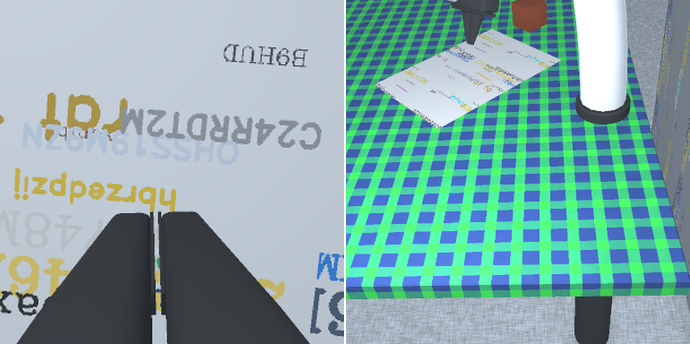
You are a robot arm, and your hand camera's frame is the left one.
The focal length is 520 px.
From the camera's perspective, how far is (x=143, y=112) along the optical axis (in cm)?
15.4

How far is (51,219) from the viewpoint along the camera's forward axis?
0.158 meters

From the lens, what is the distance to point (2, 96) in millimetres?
154

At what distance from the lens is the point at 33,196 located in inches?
6.19

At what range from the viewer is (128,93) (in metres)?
0.153

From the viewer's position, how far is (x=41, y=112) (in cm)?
15.5
